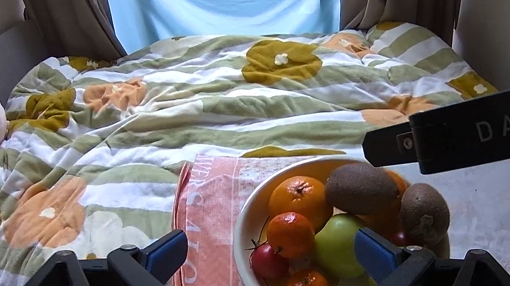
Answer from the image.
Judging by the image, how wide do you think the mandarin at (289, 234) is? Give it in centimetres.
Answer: about 3.8 centimetres
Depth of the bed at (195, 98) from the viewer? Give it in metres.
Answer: about 0.816 metres
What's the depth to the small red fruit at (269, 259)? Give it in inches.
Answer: about 9.3 inches
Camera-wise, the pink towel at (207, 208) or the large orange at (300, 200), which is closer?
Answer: the large orange
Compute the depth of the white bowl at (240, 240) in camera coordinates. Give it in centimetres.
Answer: about 25.3 centimetres
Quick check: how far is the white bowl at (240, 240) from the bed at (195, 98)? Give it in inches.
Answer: about 25.6 inches
